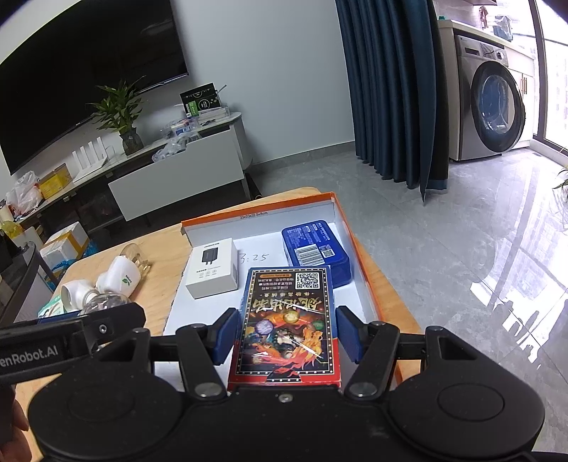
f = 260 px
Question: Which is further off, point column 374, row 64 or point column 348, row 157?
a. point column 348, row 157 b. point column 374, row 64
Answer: a.

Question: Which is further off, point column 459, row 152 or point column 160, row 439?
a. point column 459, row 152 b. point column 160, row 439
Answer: a.

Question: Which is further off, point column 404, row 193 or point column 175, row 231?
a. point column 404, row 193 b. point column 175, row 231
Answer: a.

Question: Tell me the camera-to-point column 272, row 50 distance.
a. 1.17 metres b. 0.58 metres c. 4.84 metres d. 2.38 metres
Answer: a.

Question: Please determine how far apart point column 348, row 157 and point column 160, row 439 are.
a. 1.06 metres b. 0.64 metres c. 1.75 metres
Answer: c.

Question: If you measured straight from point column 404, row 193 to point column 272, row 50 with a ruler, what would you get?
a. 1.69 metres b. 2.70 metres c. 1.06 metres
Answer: c.

